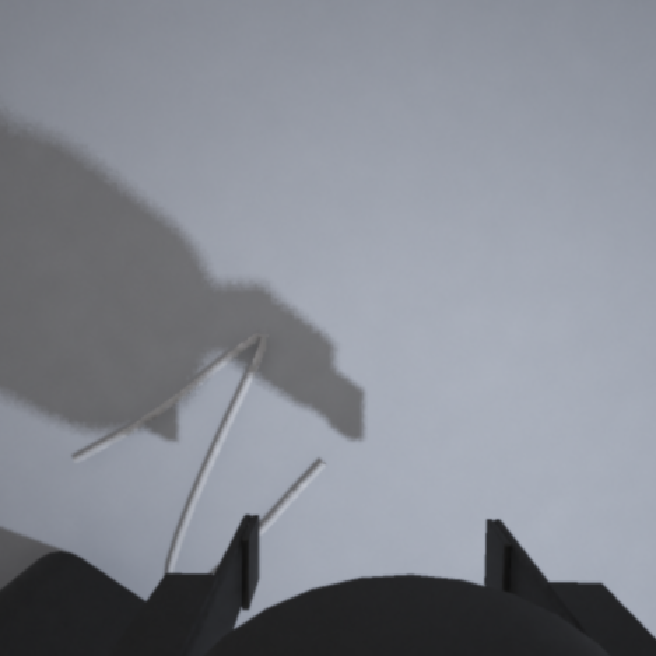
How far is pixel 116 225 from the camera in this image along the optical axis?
0.235 metres

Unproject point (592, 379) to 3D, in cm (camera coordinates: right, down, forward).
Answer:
(13.1, 2.6, 23.5)

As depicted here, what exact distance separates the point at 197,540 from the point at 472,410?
152mm

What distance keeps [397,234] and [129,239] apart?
13.0 cm

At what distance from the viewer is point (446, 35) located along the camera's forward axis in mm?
234

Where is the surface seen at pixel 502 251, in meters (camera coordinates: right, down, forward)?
(0.085, -0.037, 0.235)

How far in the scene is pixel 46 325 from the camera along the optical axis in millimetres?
236

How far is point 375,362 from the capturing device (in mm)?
235

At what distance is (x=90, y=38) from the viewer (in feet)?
0.770

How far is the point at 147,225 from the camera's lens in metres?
0.235

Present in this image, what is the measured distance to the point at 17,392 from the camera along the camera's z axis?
0.775 feet

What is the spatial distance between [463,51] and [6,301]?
0.825 ft

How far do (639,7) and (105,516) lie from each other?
35.7cm

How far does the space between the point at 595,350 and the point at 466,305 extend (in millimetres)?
67

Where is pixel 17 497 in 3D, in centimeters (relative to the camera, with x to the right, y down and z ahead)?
(-15.6, 8.5, 23.7)

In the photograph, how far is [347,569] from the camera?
236mm

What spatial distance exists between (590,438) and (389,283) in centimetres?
12.7

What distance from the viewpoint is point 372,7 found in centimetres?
23.4
